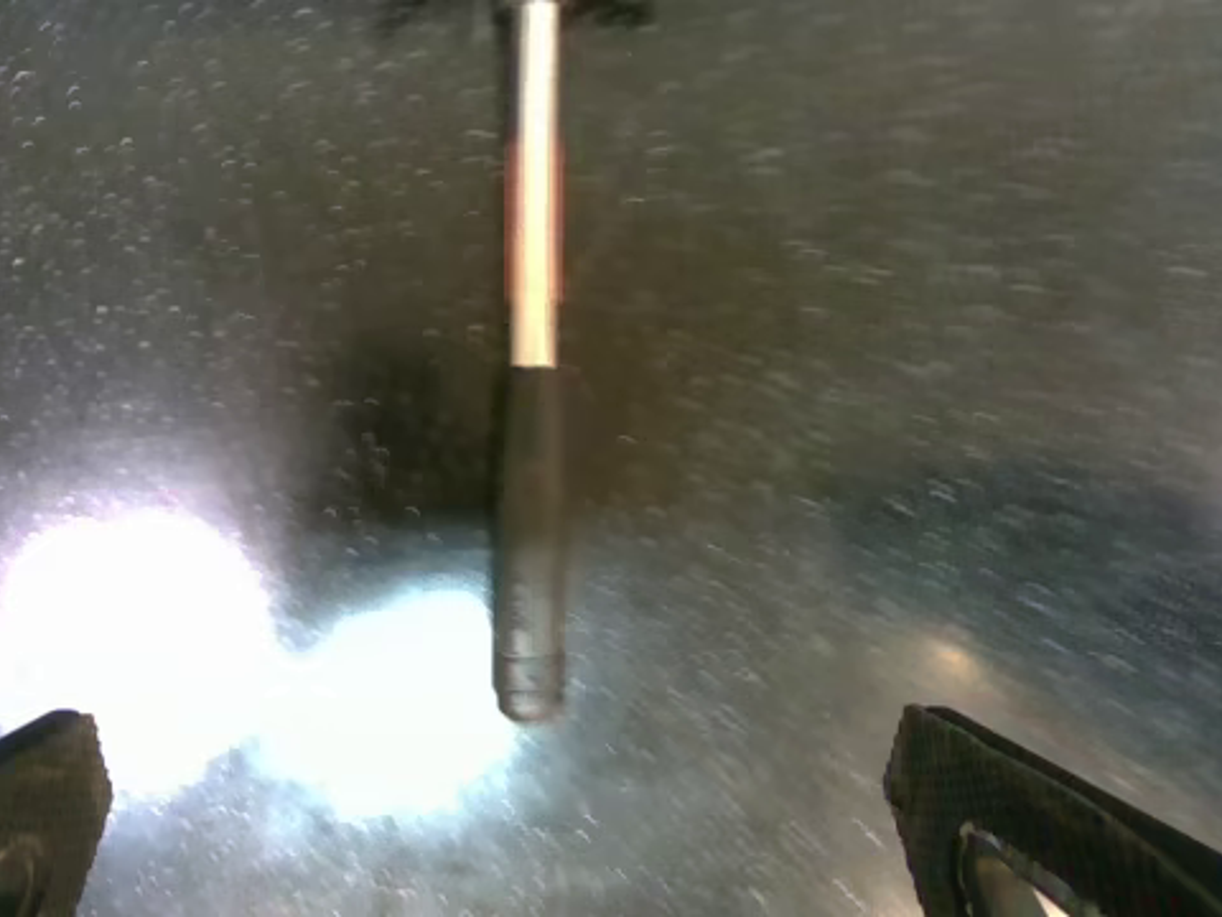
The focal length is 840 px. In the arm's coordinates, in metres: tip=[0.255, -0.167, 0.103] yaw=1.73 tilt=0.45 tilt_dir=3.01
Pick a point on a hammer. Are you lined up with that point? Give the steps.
Hammer: at (525, 485)
Spot straight below the gripper: (447, 567)
Gap right in the image: about 0.016 m
Gap up in the image: about 0.021 m
Image right, in the arm's axes = (cos(yaw), sin(yaw)) = (cos(1.73), sin(1.73)) = (-0.159, 0.987)
Image up, in the arm's axes = (-sin(yaw), cos(yaw)) = (-0.987, -0.159)
Move = gap right * image right + gap up * image up = 0.016 * (-0.159, 0.987) + 0.021 * (-0.987, -0.159) = (-0.023, 0.012) m
New position = tip + move = (0.255, -0.167) + (-0.023, 0.012) = (0.232, -0.155) m
Length of the move = sqrt((-0.023)^2 + 0.012^2) = 0.026 m
Lined up (within 0.02 m)? 0.026 >= 0.02, so no
